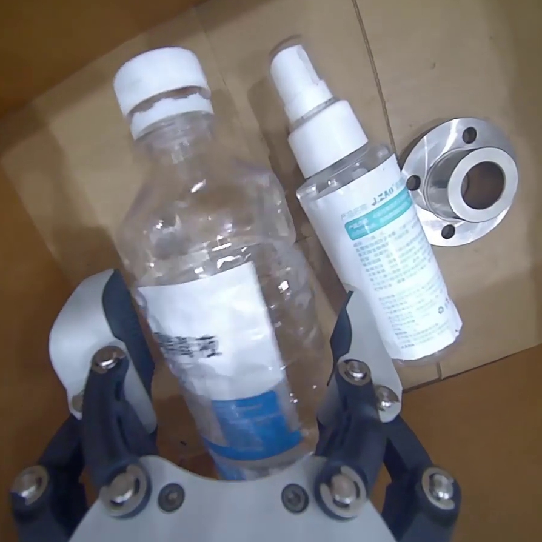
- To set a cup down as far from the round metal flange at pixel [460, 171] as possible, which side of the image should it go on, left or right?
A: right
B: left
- B
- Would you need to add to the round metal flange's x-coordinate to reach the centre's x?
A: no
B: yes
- A
